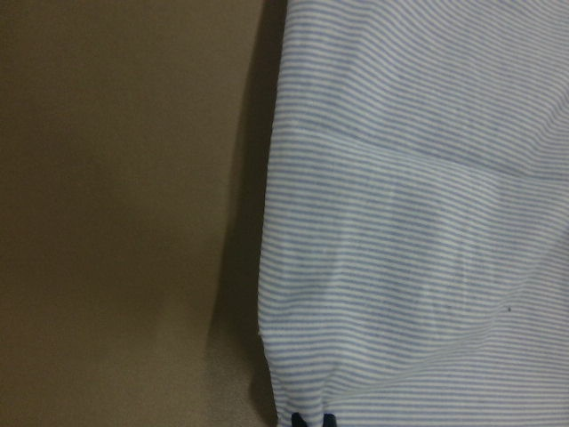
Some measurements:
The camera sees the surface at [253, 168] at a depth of 160 mm.
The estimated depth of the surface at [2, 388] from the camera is 138 mm.
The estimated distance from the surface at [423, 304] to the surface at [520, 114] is 102 mm.
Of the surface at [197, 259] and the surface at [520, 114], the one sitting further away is the surface at [520, 114].
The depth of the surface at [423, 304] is 167 mm.
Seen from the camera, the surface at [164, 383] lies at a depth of 155 mm.
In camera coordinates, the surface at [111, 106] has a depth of 142 mm.
